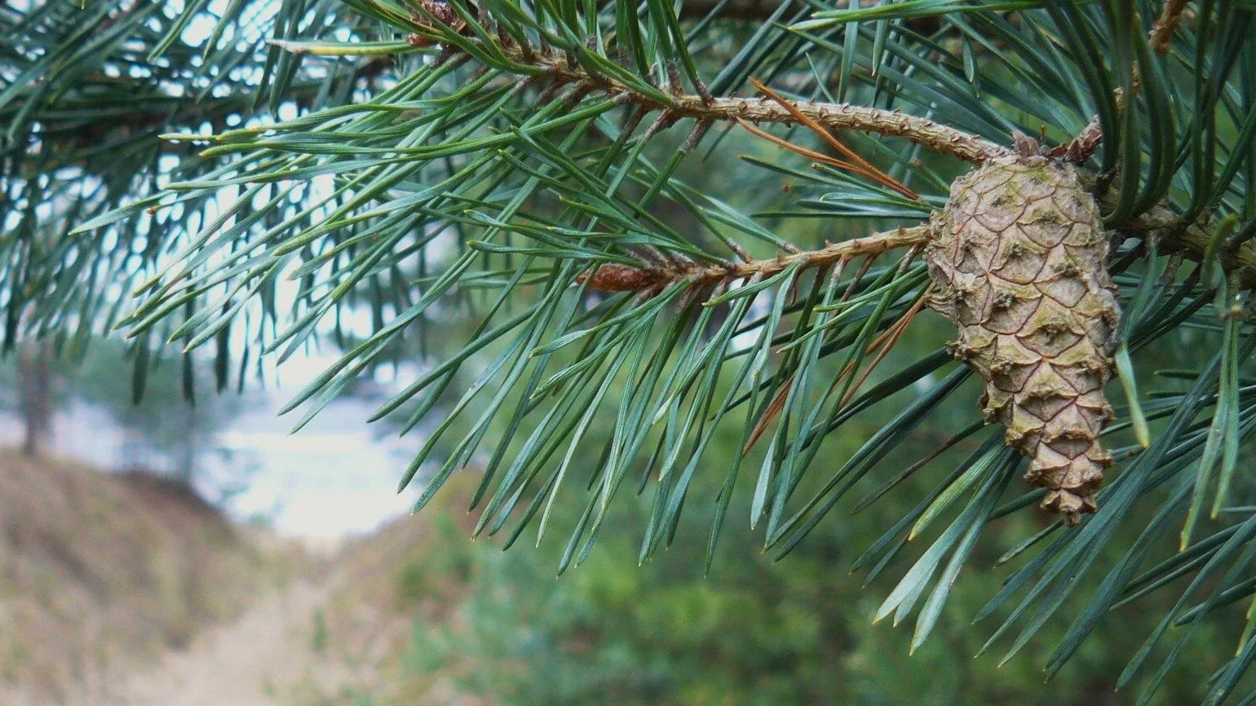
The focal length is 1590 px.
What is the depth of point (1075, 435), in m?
0.21
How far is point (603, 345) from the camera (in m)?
0.23
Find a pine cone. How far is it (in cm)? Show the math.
Position in the image: (1032, 315)
Endpoints: (999, 161), (1076, 519)
Apparent span = √((1076 - 999)² + (519 - 161)²) = 366 px
Actual span ≈ 4.8 cm
Distance = focal length · actual span / apparent span = 1590 · 4.8 / 366 = 20.9 cm
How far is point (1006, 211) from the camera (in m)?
0.21
